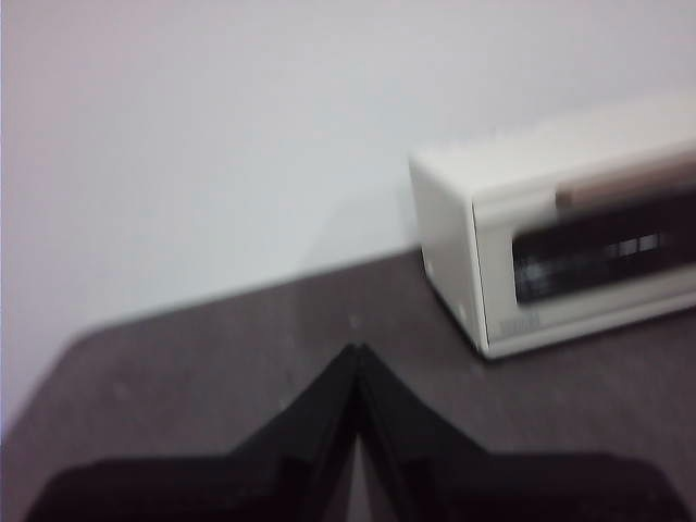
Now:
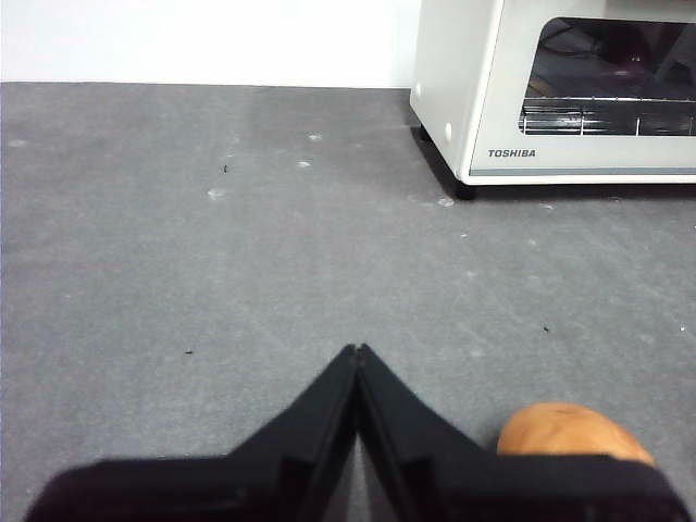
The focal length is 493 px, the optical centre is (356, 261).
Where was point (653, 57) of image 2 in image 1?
[608, 229]
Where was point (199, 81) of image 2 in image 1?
[251, 287]
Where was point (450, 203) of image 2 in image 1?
[480, 369]
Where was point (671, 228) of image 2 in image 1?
[678, 352]
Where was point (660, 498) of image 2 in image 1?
on the gripper
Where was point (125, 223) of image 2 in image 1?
hidden
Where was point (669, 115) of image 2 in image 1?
[640, 263]
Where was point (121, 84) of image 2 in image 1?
[190, 306]
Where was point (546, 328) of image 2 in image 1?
hidden
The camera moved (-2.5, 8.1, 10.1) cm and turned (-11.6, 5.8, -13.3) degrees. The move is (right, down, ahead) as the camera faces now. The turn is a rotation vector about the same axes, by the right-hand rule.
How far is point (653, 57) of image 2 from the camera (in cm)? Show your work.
Match in image 1: (608, 229)
Lens distortion: small
Corrected for the turn = (608, 229) rotated by (11.6, -5.8, 13.3) degrees = (565, 184)
Parallax in y = 184 − 57 = 127 px
Pixels from centre = 184 − 261 = -77 px
Depth = (focal length × move down − pixels from centre × move ahead) ÷ parallax = (493 × 8.1 − (-77) × 10.1) ÷ 127 = (3993.3 − (-777.7)) ÷ 127 = 4771 ÷ 127 = 37.6 cm
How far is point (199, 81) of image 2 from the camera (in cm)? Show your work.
Match in image 1: (251, 287)
Lens distortion: small
Corrected for the turn = (251, 287) rotated by (11.6, -5.8, 13.3) degrees = (204, 155)
Parallax in y = 155 − 81 = 74 px
Pixels from centre = 155 − 261 = -106 px
Depth = (focal length × move down − pixels from centre × move ahead) ÷ parallax = (493 × 8.1 − (-106) × 10.1) ÷ 74 = (3993.3 − (-1070.6)) ÷ 74 = 5063.9 ÷ 74 = 68.4 cm
